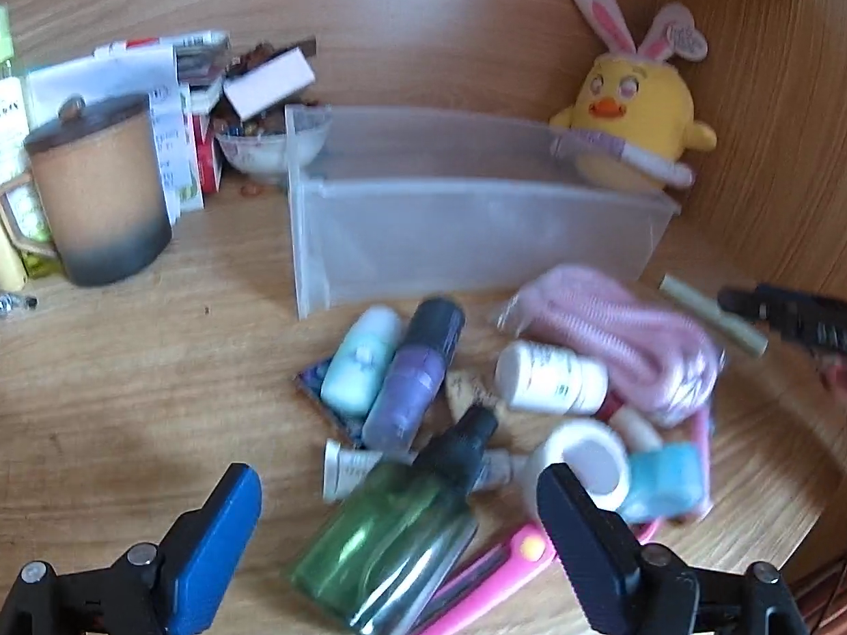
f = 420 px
What's the range from the camera to the brown mug at x=93, y=174 (centimetres)? Just the number. 18
Which one is closer to the lens, the small teal bottle at x=358, y=365 or the green spray bottle at x=393, y=541, in this image? green spray bottle
The small teal bottle at x=358, y=365 width (centimetres)? Just the number. 2
What distance separates the black cap at x=434, y=326 from the camera (centimetres)? Just the number. 19
